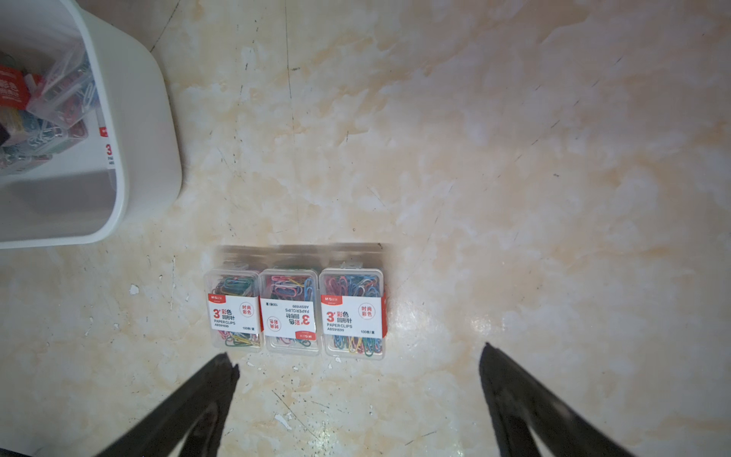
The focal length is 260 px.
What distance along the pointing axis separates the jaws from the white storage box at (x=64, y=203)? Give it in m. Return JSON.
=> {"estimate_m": 0.183}
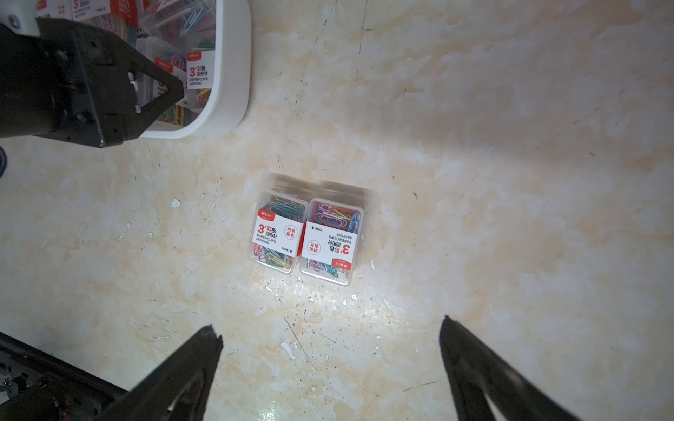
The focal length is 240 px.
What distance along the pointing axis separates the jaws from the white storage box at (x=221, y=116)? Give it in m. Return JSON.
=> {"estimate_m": 0.156}
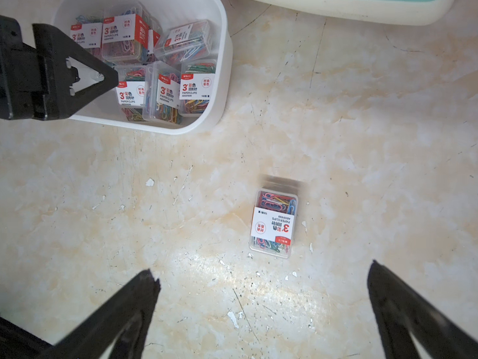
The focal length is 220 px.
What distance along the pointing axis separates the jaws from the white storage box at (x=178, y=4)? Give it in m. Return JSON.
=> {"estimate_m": 0.270}
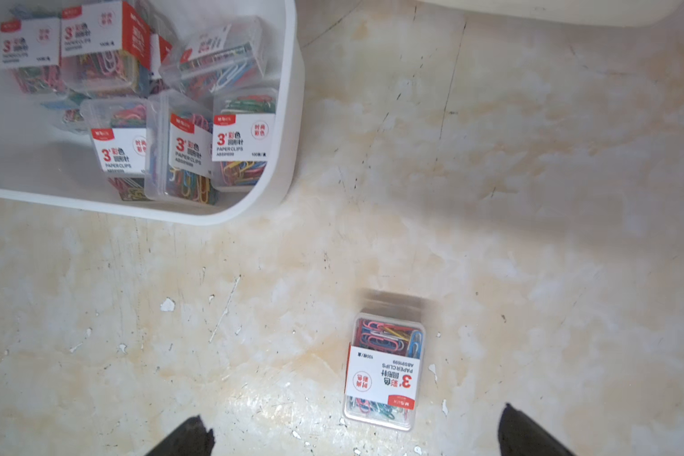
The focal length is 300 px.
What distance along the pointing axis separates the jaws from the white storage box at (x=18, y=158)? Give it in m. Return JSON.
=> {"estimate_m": 0.183}
